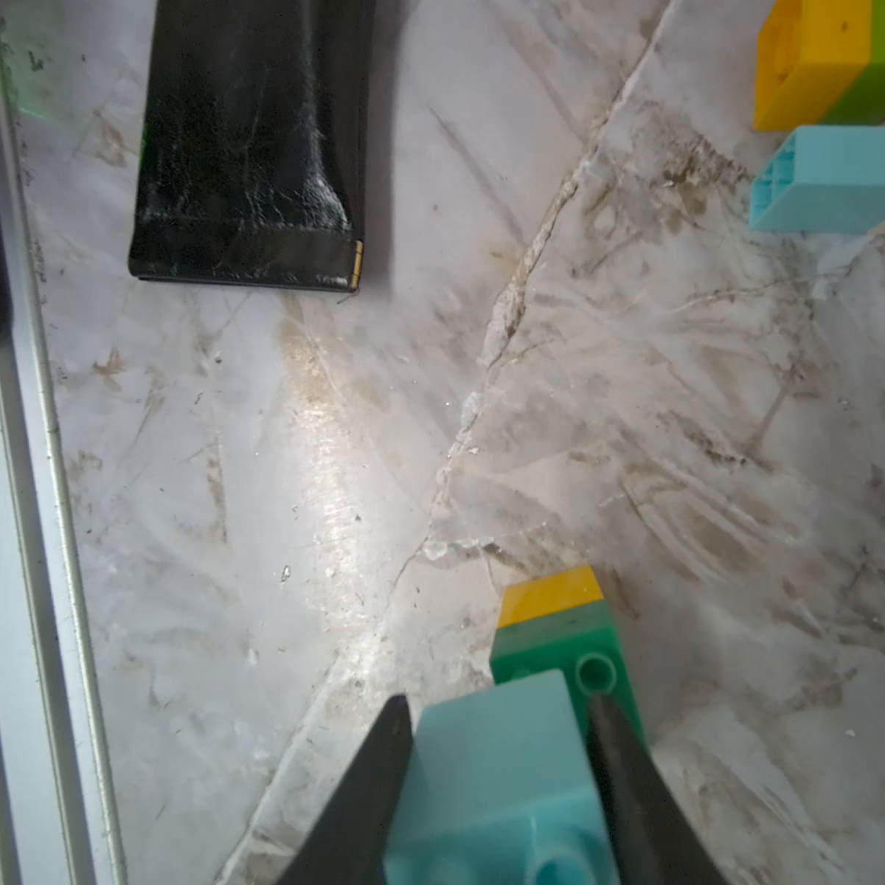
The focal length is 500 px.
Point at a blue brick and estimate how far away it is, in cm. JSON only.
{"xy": [844, 176], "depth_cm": 13.8}
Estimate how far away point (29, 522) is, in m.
0.189
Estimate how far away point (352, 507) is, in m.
0.179
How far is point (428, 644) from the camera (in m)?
0.177
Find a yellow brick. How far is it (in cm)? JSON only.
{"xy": [564, 591], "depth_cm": 15.4}
